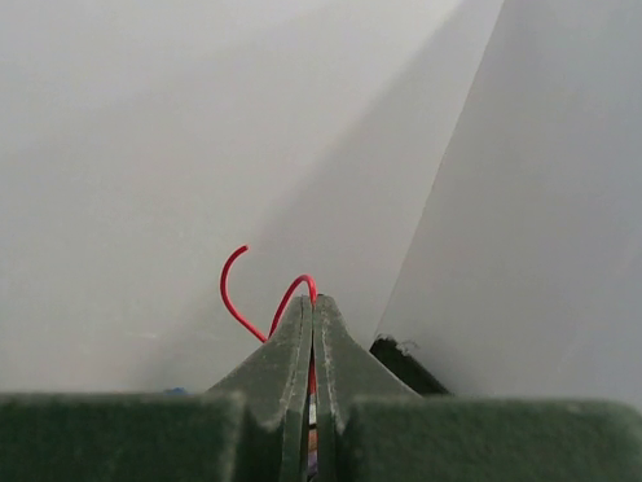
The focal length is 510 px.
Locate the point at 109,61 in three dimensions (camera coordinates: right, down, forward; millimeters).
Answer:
(-284, -241, 677)

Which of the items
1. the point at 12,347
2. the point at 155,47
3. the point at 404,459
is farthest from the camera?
the point at 12,347

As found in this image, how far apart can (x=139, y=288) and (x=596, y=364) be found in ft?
2.288

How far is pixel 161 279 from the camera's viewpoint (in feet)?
2.819

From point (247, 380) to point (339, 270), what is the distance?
900 millimetres

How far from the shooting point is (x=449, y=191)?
0.924 m

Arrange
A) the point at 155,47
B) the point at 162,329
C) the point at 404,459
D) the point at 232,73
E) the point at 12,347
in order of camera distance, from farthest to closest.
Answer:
the point at 162,329, the point at 12,347, the point at 232,73, the point at 155,47, the point at 404,459

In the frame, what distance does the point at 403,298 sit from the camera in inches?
40.03

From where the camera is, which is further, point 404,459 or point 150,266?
point 150,266

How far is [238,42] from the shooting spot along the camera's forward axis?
728 millimetres

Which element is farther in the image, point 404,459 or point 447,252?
point 447,252

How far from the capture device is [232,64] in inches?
29.10

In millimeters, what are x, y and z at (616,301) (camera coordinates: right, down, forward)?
(379, 77, 647)

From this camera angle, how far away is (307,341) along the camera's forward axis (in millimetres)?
106

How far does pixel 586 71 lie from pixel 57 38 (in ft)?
2.323

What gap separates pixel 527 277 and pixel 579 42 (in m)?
0.345

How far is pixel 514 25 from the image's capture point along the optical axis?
81.7 centimetres

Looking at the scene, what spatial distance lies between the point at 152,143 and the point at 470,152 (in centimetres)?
52.7

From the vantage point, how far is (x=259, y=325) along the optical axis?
38.77 inches

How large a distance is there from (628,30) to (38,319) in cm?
94.2

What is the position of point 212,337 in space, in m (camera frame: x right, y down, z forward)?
(-0.205, 0.183, 0.961)

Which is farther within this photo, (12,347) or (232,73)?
(12,347)

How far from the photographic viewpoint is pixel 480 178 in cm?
86.0
